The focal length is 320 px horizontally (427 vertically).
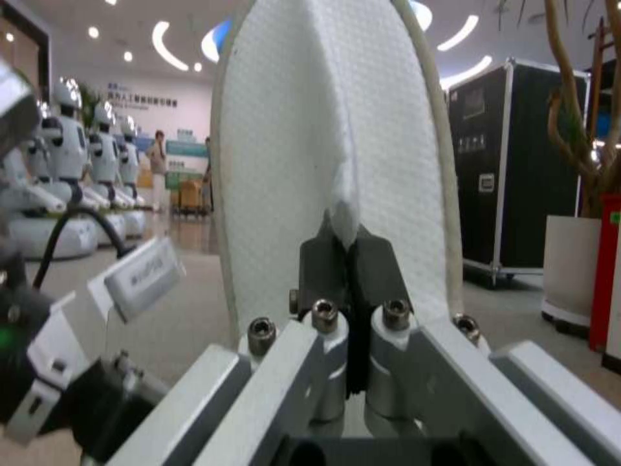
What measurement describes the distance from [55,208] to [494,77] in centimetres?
322.8

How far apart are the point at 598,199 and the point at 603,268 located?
15.09 inches

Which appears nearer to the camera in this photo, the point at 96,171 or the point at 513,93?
the point at 513,93

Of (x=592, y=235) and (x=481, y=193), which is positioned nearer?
(x=592, y=235)

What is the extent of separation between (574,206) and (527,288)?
1.997 ft

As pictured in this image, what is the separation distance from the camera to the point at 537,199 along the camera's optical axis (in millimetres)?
2417

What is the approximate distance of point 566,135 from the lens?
1768 millimetres

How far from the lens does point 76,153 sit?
2.270 meters

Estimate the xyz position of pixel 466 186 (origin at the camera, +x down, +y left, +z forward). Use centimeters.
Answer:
(-29.5, -129.4, 257.6)

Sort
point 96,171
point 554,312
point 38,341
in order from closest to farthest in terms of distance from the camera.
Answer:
point 38,341 → point 554,312 → point 96,171

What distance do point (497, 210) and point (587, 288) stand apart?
82.5 centimetres

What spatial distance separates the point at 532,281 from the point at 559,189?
64.2 centimetres

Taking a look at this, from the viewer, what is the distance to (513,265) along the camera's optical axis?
95.75 inches

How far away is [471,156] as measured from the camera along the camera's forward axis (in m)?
2.535

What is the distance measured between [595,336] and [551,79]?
156.9cm

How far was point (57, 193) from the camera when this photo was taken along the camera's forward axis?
2.169 metres

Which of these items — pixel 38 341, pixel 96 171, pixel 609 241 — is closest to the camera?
pixel 38 341

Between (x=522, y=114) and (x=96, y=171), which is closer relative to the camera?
(x=522, y=114)

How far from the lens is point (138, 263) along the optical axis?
17.6 cm

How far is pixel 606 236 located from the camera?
1.414 meters

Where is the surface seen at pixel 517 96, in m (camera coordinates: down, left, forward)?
(-0.750, -1.513, 2.245)

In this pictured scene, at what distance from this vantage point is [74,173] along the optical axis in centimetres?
227.0

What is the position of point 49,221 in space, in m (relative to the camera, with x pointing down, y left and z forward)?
(-0.062, 1.785, 2.089)
